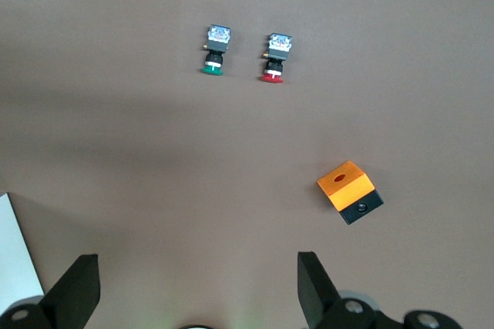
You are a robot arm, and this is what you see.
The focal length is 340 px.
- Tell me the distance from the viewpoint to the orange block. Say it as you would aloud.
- five hundred sixty-one millimetres
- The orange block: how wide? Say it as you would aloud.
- seventy-one millimetres
